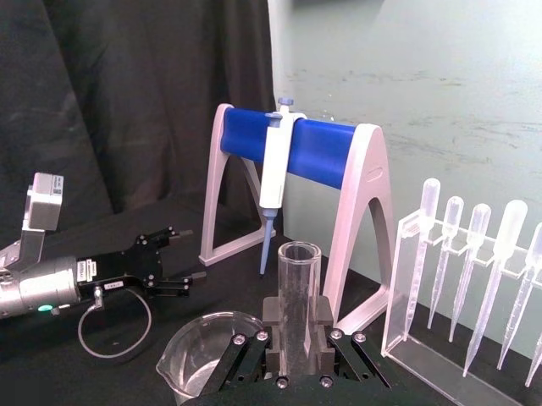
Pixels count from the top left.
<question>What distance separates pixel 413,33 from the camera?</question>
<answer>646 mm</answer>
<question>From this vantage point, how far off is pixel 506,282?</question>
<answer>680 mm</answer>
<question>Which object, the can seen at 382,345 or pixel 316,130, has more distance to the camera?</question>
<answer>I don't see the can anywhere in the frame.</answer>
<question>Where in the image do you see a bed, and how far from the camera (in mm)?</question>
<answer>I can't tell, because I don't see any bed.</answer>
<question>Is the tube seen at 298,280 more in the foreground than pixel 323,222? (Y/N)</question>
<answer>Y</answer>
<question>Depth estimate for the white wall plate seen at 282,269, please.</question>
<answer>I don't see any white wall plate in this image.</answer>
